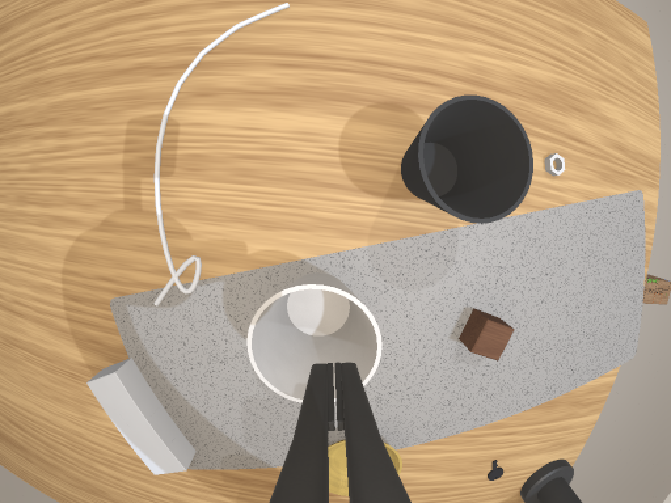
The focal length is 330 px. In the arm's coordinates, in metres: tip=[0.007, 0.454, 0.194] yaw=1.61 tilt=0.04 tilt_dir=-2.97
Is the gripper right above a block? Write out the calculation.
Block: pixel (142, 418)
Where the gripper would land: (332, 282)
Gap right in the picture ≈ -0.205 m
Gap up in the picture ≈ -0.138 m
Picture right, in the arm's axes = (cos(yaw), sin(yaw)) = (cos(1.61), sin(1.61)) = (-0.039, 0.999)
Picture up, in the arm's axes = (-sin(yaw), cos(yaw)) = (-0.999, -0.039)
Move = gap right · picture right + gap up · picture up = -0.205 · (-0.039, 0.999) + (-0.138) · (-0.999, -0.039) = (0.146, -0.199) m
Goal = tip + move = (0.007, 0.454) + (0.146, -0.199) = (0.153, 0.255) m
Length of the move = √(0.146² + (-0.199)²) = 0.247 m
Lined up (within 0.02 m)? 0.247 ≥ 0.02, so no
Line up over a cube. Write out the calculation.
Cube: pixel (485, 334)
Where the gripper would land: (332, 282)
Gap right in the picture ≈ 0.133 m
Gap up in the picture ≈ -0.047 m
Picture right, in the arm's axes = (cos(yaw), sin(yaw)) = (cos(1.61), sin(1.61)) = (-0.039, 0.999)
Picture up, in the arm's axes = (-sin(yaw), cos(yaw)) = (-0.999, -0.039)
Move = gap right · picture right + gap up · picture up = 0.133 · (-0.039, 0.999) + (-0.047) · (-0.999, -0.039) = (0.042, 0.135) m
Goal = tip + move = (0.007, 0.454) + (0.042, 0.135) = (0.049, 0.589) m
Length of the move = √(0.042² + 0.135²) = 0.141 m
Lined up already (within 0.02 m)? 0.141 ≥ 0.02, so no
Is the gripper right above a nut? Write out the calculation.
Nut: pixel (558, 164)
Where the gripper would land: (332, 282)
Gap right in the picture ≈ 0.229 m
Gap up in the picture ≈ 0.107 m
Picture right, in the arm's axes = (cos(yaw), sin(yaw)) = (cos(1.61), sin(1.61)) = (-0.039, 0.999)
Picture up, in the arm's axes = (-sin(yaw), cos(yaw)) = (-0.999, -0.039)
Move = gap right · picture right + gap up · picture up = 0.229 · (-0.039, 0.999) + 0.107 · (-0.999, -0.039) = (-0.116, 0.225) m
Goal = tip + move = (0.007, 0.454) + (-0.116, 0.225) = (-0.109, 0.679) m
Length of the move = √((-0.116)² + 0.225²) = 0.253 m
Lined up (within 0.02 m)? 0.253 ≥ 0.02, so no
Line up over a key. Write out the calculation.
Key: pixel (494, 472)
Where the gripper would land: (332, 282)
Gap right in the picture ≈ 0.204 m
Gap up in the picture ≈ -0.276 m
Picture right, in the arm's axes = (cos(yaw), sin(yaw)) = (cos(1.61), sin(1.61)) = (-0.039, 0.999)
Picture up, in the arm's axes = (-sin(yaw), cos(yaw)) = (-0.999, -0.039)
Move = gap right · picture right + gap up · picture up = 0.204 · (-0.039, 0.999) + (-0.276) · (-0.999, -0.039) = (0.268, 0.215) m
Goal = tip + move = (0.007, 0.454) + (0.268, 0.215) = (0.275, 0.669) m
Length of the move = √(0.268² + 0.215²) = 0.344 m
Lined up already (within 0.02 m)? 0.344 ≥ 0.02, so no
